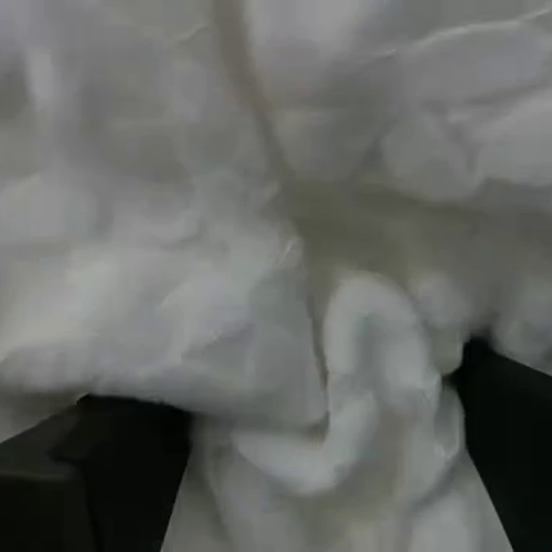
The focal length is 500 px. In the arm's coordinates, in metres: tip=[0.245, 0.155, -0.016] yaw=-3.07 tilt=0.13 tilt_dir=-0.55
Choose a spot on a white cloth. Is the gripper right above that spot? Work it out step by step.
White cloth: pixel (195, 204)
Spot straight below the gripper: (335, 367)
Offset right in the picture: about -0.023 m
Offset up in the picture: about 0.039 m
Picture right, in the arm's axes = (cos(yaw), sin(yaw)) = (cos(-3.07), sin(-3.07)) = (-0.997, -0.072)
Picture up, in the arm's axes = (-sin(yaw), cos(yaw)) = (0.072, -0.997)
Move = offset right * picture right + offset up * picture up = -0.023 * (-0.997, -0.072) + 0.039 * (0.072, -0.997) = (0.026, -0.037) m
Goal = tip + move = (0.245, 0.155) + (0.026, -0.037) = (0.271, 0.118) m
Distance to move = sqrt(0.026^2 + (-0.037)^2) = 0.045 m
Lined up (within 0.02 m)? 0.045 >= 0.02, so no
